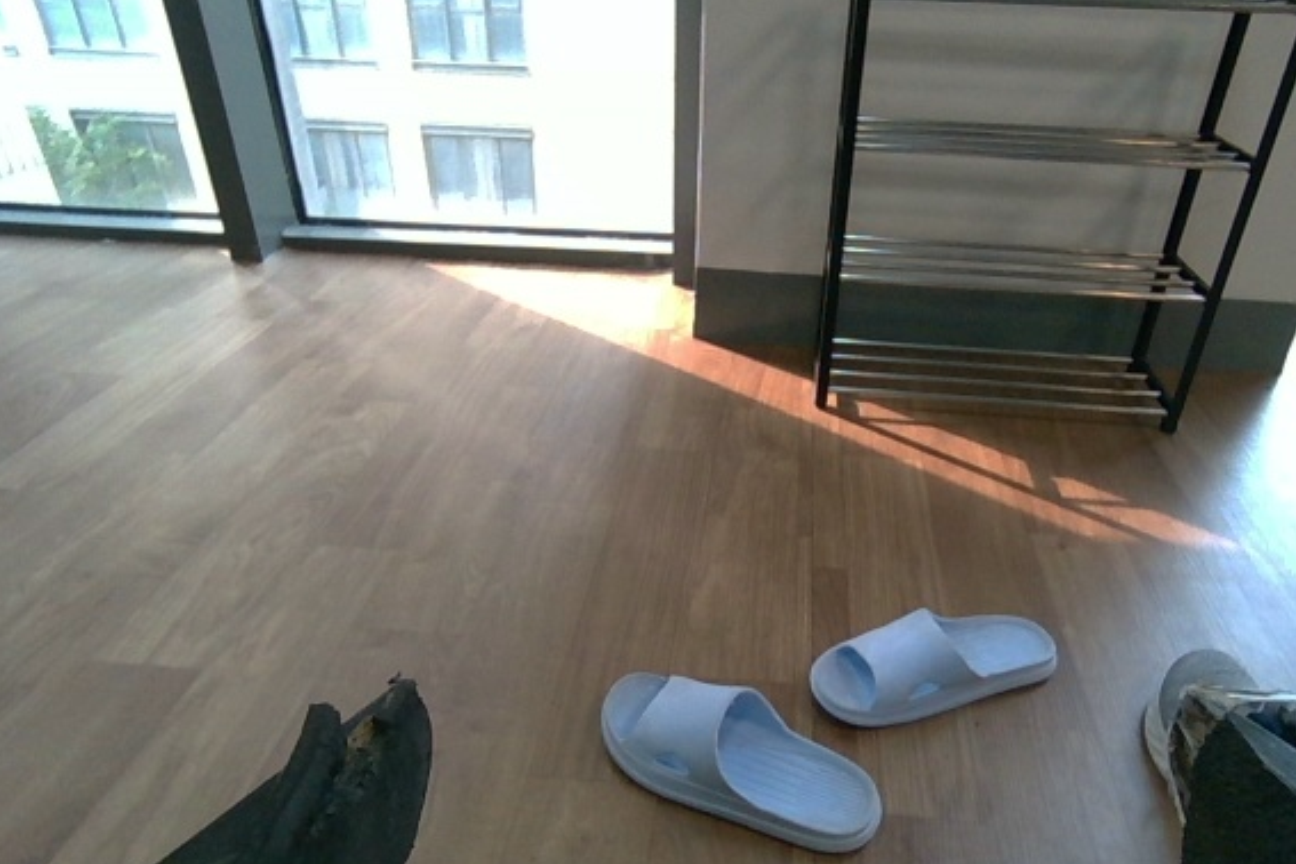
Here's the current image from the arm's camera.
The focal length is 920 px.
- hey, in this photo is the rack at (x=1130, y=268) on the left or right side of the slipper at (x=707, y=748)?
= right
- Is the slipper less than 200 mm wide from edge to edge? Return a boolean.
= True
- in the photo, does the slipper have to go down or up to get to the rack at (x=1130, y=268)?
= up
